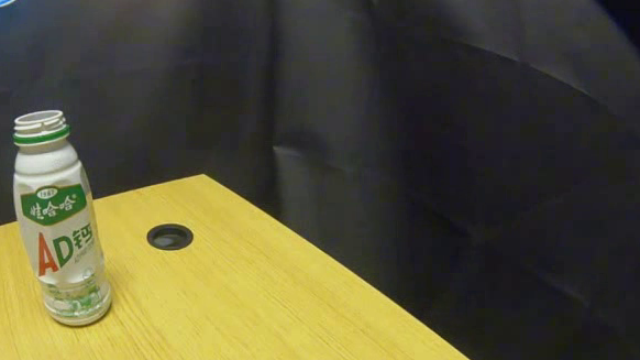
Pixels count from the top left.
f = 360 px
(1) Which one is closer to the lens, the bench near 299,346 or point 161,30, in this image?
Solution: The bench near 299,346
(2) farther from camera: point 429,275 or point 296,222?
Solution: Point 296,222
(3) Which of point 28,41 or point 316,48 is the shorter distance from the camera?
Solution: Point 28,41
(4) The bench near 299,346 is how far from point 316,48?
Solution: About 62.1 cm
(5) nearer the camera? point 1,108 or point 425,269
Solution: Point 1,108
